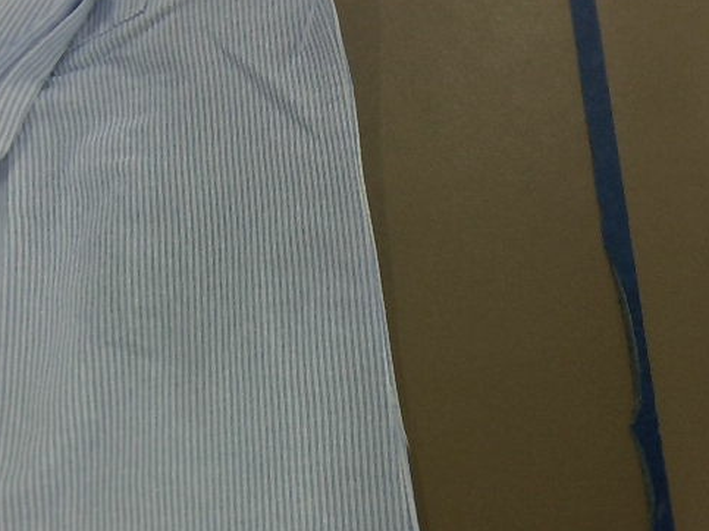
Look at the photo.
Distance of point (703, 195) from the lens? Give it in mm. Depth: 247 mm.
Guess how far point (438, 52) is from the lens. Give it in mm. 272 mm.
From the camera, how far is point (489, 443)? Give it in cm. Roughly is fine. Close to 23 cm.
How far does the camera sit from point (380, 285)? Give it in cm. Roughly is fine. I'd estimate 25 cm.
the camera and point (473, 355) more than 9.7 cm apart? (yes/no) yes
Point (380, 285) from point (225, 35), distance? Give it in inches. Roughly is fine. roughly 5 in
